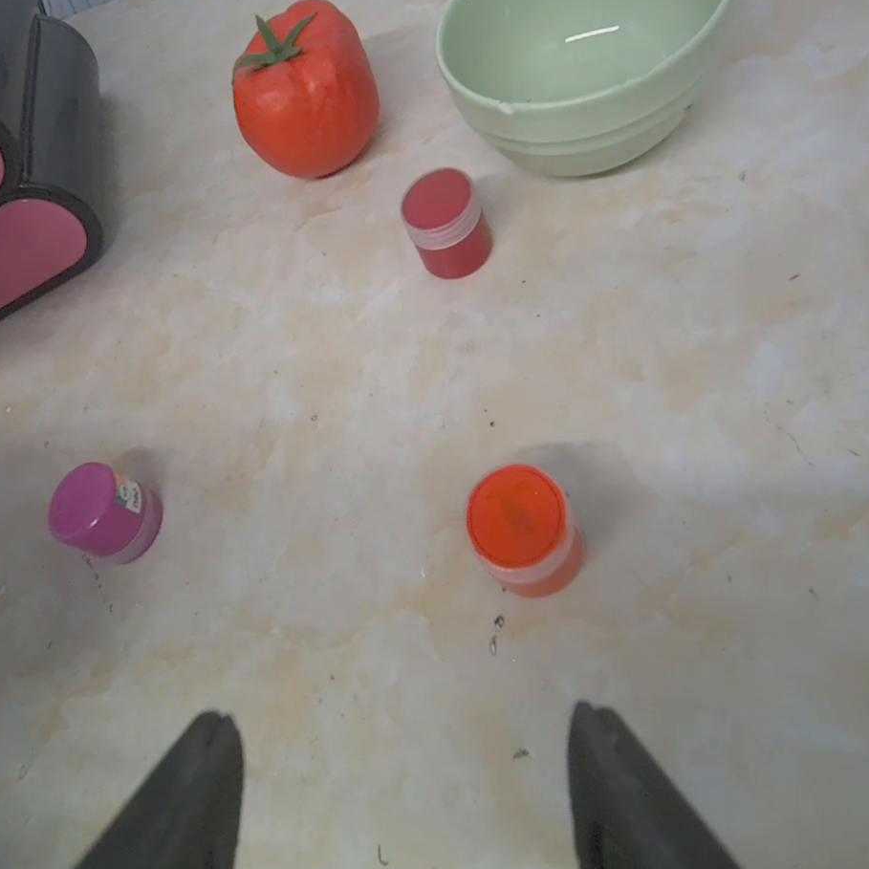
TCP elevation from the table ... 12.0cm.
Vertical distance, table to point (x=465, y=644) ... 0.0cm.
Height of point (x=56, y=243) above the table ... 2.3cm.
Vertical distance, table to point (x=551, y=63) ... 1.8cm.
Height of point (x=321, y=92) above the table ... 4.8cm.
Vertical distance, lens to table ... 22.1cm.
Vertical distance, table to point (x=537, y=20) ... 3.1cm.
